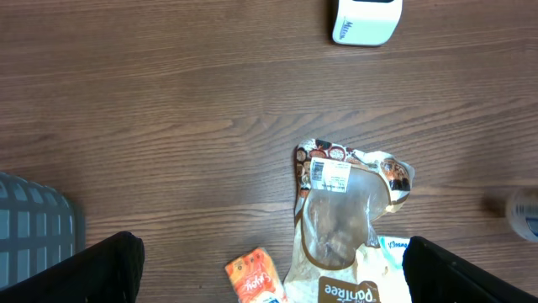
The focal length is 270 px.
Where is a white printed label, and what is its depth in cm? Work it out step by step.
Position in the image: (329, 171)
Edges: (310, 172), (348, 177)
Span in pixels = √((348 − 310)² + (177 − 172)²) = 38 px
Actual span ≈ 4.6 cm
Depth = focal length × actual span / span in pixels = 270 × 4.6 / 38 = 32.7 cm
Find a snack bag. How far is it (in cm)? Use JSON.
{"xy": [346, 269], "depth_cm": 30.8}
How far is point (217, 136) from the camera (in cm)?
39.0
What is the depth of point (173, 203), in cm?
36.6
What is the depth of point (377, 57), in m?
0.428
